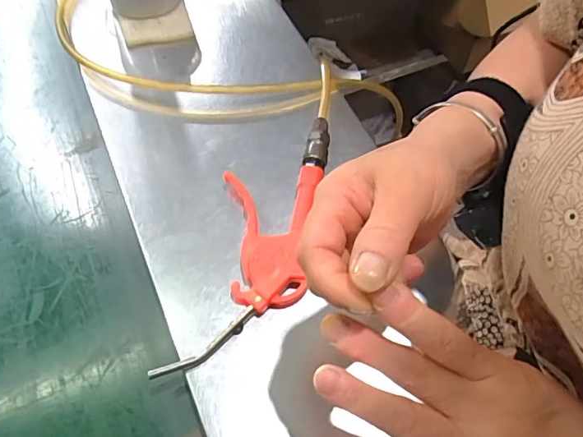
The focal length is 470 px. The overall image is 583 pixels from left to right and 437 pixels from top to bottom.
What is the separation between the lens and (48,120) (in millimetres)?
505

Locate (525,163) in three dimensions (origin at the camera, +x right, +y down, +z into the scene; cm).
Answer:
(10.8, -2.6, 21.1)

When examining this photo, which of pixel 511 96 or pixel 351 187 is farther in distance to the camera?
pixel 511 96

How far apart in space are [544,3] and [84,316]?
1.360 ft

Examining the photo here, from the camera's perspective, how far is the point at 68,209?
1.487 feet

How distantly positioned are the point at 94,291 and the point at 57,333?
1.67 inches

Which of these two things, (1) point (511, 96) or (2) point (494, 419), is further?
(1) point (511, 96)

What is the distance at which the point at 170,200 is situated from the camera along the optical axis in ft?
1.410

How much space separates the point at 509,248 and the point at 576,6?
0.536ft

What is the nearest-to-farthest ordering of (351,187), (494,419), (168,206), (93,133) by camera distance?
(494,419) < (351,187) < (168,206) < (93,133)

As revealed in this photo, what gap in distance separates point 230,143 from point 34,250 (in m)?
0.197

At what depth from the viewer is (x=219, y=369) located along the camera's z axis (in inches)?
14.42

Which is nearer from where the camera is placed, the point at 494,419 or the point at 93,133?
the point at 494,419

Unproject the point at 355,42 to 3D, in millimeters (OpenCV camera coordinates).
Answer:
(128, -351, 934)

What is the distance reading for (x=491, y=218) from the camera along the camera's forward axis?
0.969ft

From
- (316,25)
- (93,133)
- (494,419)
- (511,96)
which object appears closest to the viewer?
(494,419)

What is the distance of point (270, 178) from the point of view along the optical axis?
0.446 metres

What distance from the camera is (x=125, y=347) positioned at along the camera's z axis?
38.1 cm

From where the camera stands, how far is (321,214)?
0.219 meters

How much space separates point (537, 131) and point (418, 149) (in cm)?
5.5

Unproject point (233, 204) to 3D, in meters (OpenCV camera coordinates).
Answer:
(-0.052, -0.013, 0.429)

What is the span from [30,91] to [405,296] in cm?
49.1

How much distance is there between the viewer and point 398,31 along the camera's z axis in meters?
0.914
